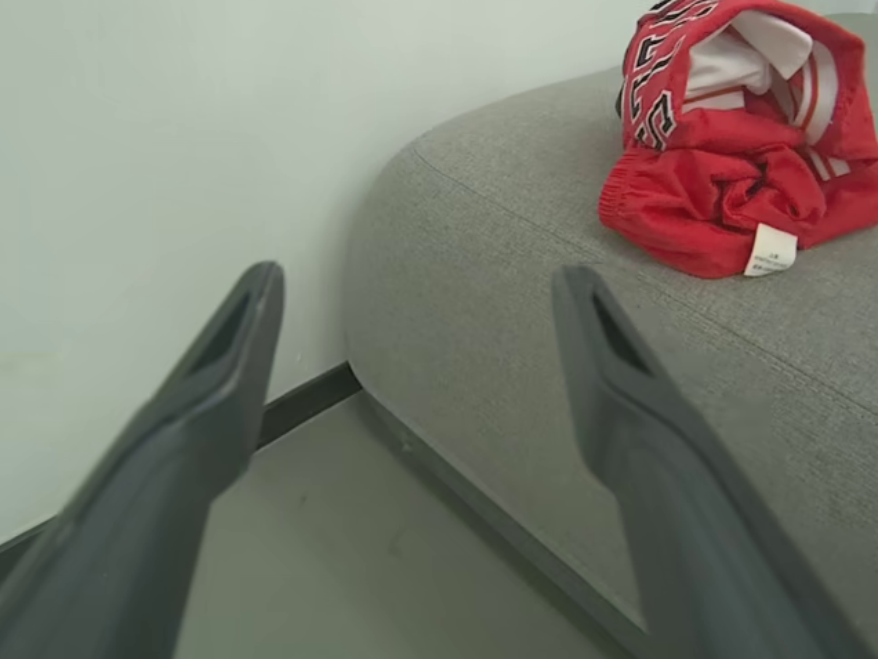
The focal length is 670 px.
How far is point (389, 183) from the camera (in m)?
0.521
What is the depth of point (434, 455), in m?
0.560
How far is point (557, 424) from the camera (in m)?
0.439
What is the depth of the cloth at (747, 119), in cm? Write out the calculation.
True span ≈ 14.8 cm
Edge pixels: (615, 164), (863, 81)
Span in the image = √((863 − 615)² + (164 − 81)²) = 262 px
Distance = focal length × true span ÷ span in the image = 670 × 14.8 ÷ 262 = 37.8 cm
